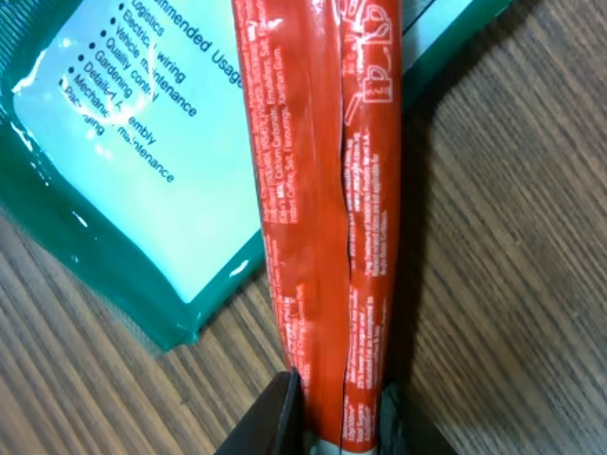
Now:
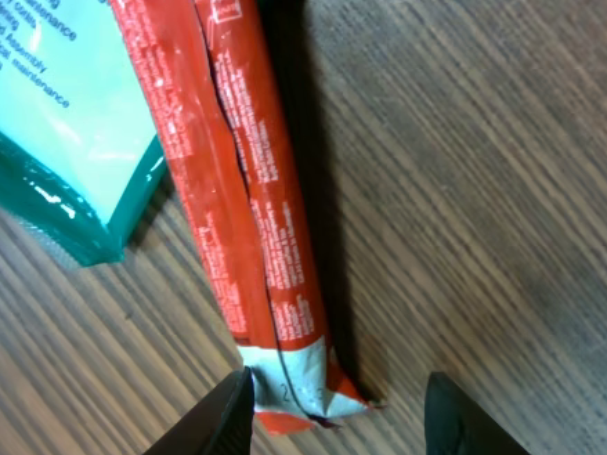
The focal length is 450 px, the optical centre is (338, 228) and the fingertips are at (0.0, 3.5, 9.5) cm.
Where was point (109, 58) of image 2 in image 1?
[228, 137]
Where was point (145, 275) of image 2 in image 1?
[213, 360]
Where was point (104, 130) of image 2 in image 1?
[207, 210]
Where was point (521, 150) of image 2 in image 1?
out of view
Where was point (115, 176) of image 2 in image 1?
[209, 259]
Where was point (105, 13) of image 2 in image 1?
[234, 92]
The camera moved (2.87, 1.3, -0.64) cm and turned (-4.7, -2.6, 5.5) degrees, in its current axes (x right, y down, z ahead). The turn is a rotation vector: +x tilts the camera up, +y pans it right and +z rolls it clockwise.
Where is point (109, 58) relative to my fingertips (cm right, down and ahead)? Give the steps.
Same point in image 1: (228, 137)
Lens distortion: small
Without the rotation = (228, 137) rotated by (4.7, 2.6, -5.5) degrees = (237, 109)
Shift in x = 237 - 109 = 128 px
Pixels from centre = 237 - 338 = -101 px
Depth = (focal length * move right - pixels from centre * move ahead) / shift = (450 * 2.87 - (-101) * (-0.64)) / 128 = (1291.5 - 64.64) / 128 = 1226.86 / 128 = 9.6 cm
Right of the camera = (x - centre x) * depth / focal length = (109 - 338) * 9.6 / 450 = -4.9 cm
Down from the camera = (y - centre y) * depth / focal length = (58 - 228) * 9.6 / 450 = -3.6 cm
Offset = (right, down, depth) - fingertips = (-4.9, -3.6, 9.6) - (0.0, 3.5, 9.5) = (-4.9, -7.1, 0.1) cm
Between the fingers? no
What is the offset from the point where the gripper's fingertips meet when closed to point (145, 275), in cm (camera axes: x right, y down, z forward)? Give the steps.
Same point in image 1: (213, 360)
Lens distortion: small
Without the rotation = (213, 360) rotated by (4.7, 2.6, -5.5) degrees = (248, 330)
Shift in x = 248 - 145 = 103 px
Pixels from centre = 248 - 338 = -90 px
Depth = (focal length * move right - pixels from centre * move ahead) / shift = (450 * 2.87 - (-90) * (-0.64)) / 103 = (1291.5 - 57.6) / 103 = 1233.9 / 103 = 12.0 cm
Right of the camera = (x - centre x) * depth / focal length = (145 - 338) * 12.0 / 450 = -5.1 cm
Down from the camera = (y - centre y) * depth / focal length = (275 - 228) * 12.0 / 450 = 1.3 cm
Offset = (right, down, depth) - fingertips = (-5.1, 1.3, 12.0) - (0.0, 3.5, 9.5) = (-5.1, -2.2, 2.5) cm
Between the fingers? no
